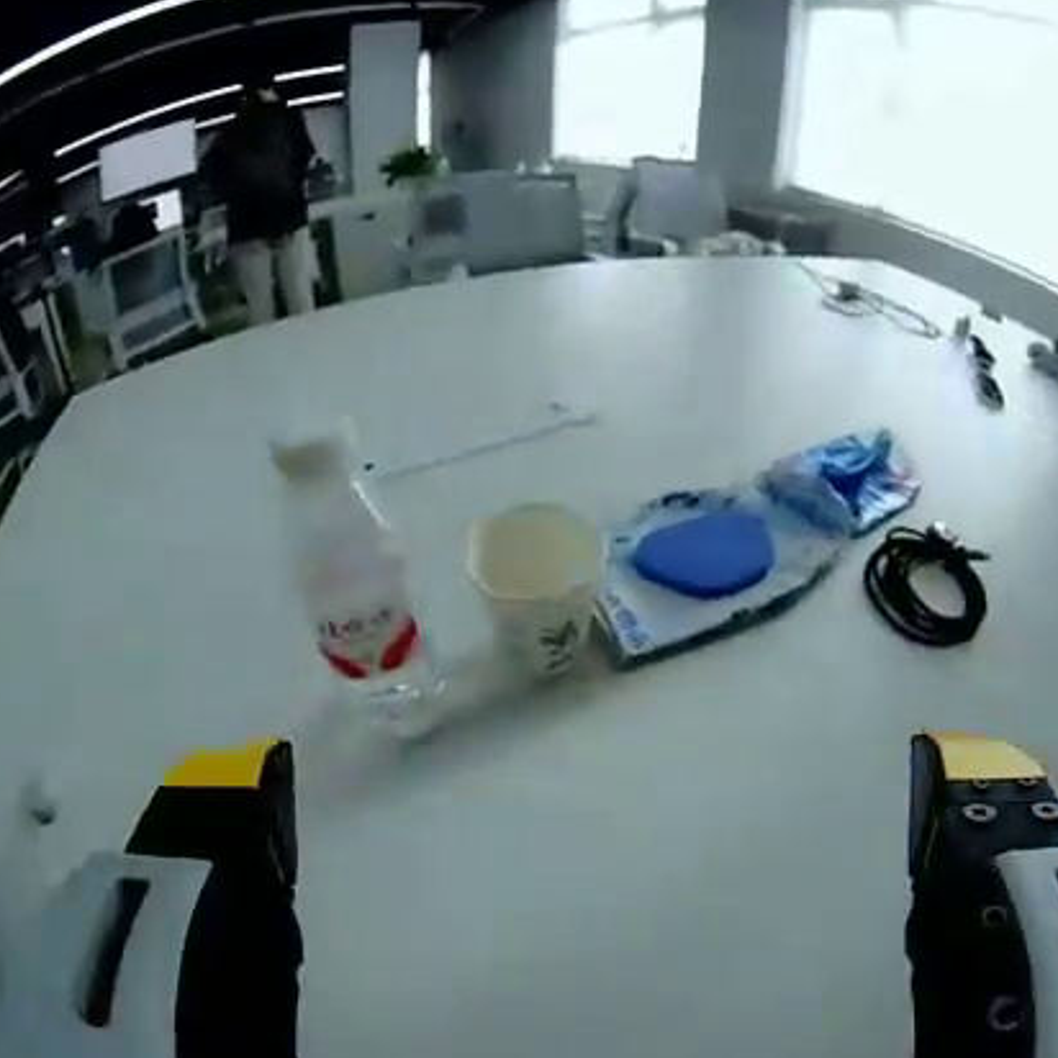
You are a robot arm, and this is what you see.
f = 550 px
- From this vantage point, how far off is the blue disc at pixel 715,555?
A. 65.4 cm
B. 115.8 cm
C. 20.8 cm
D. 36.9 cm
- D
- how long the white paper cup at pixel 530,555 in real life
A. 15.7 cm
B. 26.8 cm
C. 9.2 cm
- C
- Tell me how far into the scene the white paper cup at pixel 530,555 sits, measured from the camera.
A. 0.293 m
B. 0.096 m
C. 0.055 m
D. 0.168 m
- A
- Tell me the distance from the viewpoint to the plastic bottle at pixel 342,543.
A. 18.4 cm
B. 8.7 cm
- A
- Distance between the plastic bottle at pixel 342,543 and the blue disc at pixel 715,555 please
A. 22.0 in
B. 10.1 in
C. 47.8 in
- B
